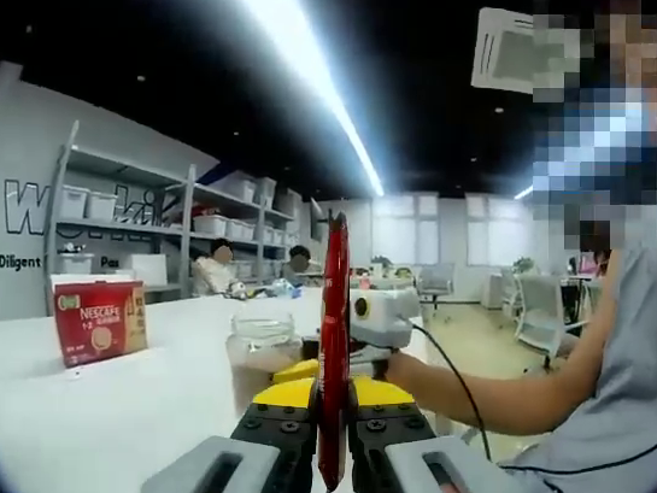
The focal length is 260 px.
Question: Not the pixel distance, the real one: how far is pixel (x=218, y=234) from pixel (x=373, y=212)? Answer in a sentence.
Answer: The direct distance between pixel (x=218, y=234) and pixel (x=373, y=212) works out to 3.57 metres.

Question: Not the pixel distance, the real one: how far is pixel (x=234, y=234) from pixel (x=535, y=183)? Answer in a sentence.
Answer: The direct distance between pixel (x=234, y=234) and pixel (x=535, y=183) works out to 5.34 metres.

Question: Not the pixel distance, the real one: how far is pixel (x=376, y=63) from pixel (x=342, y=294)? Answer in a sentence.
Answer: The direct distance between pixel (x=376, y=63) and pixel (x=342, y=294) works out to 2.34 metres.

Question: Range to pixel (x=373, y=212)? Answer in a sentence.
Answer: Pixel (x=373, y=212) is at a depth of 5.58 metres.

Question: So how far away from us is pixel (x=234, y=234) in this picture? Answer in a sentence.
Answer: Pixel (x=234, y=234) is at a depth of 3.26 metres.

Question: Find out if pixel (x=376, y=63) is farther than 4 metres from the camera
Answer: no

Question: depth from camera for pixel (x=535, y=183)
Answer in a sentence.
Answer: Seen from the camera, pixel (x=535, y=183) lies at a depth of 3.57 metres.

